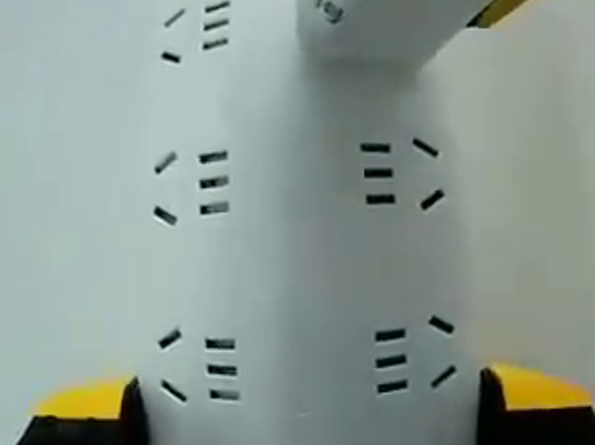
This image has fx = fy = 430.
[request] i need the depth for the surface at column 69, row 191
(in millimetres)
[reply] Roughly 138 millimeters
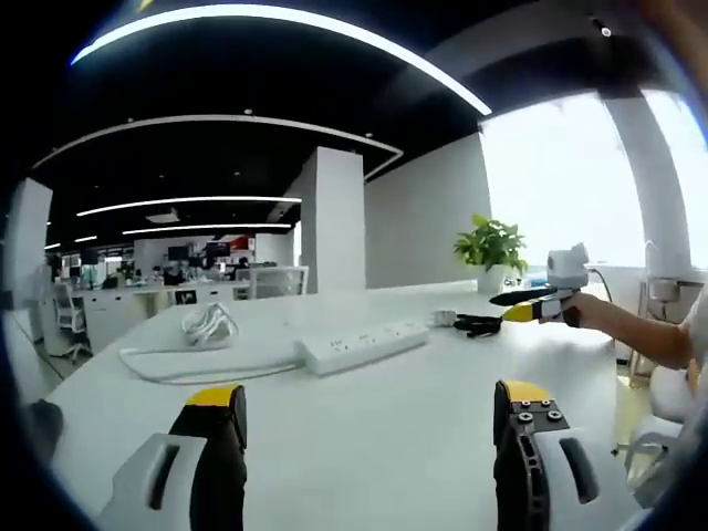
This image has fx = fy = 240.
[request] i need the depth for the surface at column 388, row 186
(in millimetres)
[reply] Roughly 3602 millimeters
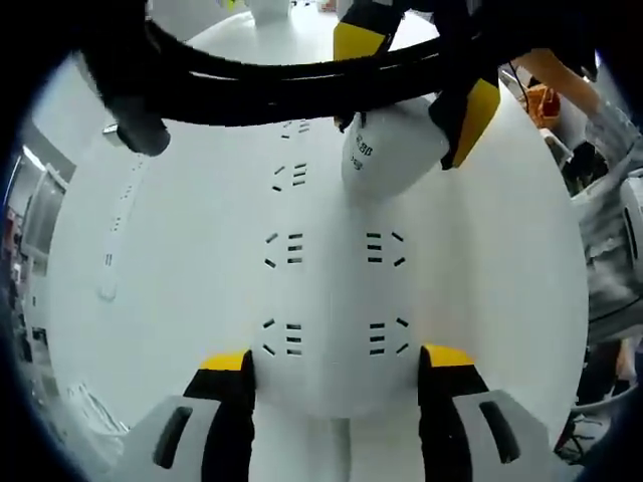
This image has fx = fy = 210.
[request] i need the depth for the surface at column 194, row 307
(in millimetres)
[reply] Roughly 132 millimeters
